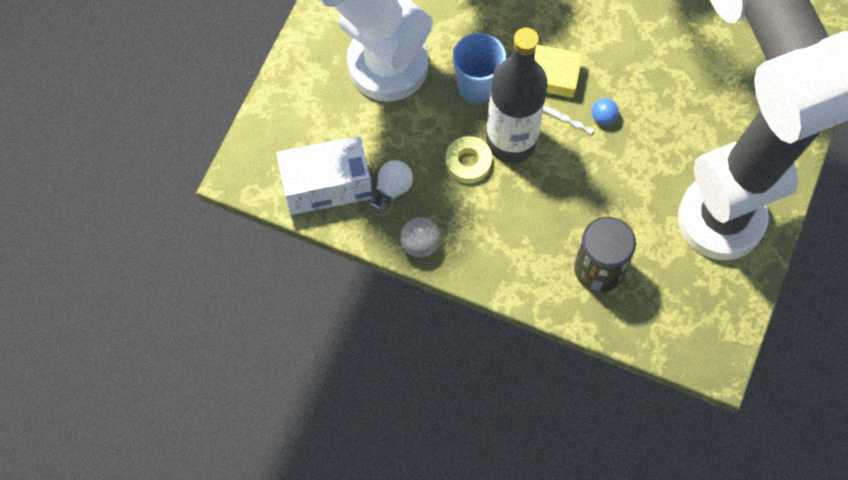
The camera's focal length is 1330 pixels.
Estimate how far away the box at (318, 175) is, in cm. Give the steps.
Physical size ≈ 12.1 cm
Opposite edges: (283, 183), (367, 166)
Size in pixels = √((367 - 283)² + (183 - 166)²) = 86 px
Distance from the camera = focal length × physical size / size in pixels = 1330 × 12.1 / 86 = 187.1 cm
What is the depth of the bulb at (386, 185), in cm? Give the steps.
Physical size ≈ 7.7 cm
Opposite edges: (368, 204), (406, 166)
Size in pixels = √((406 - 368)² + (204 - 166)²) = 54 px
Distance from the camera = focal length × physical size / size in pixels = 1330 × 7.7 / 54 = 189.6 cm
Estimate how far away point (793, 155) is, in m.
1.61
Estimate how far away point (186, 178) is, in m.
2.94
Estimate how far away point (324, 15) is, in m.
2.06
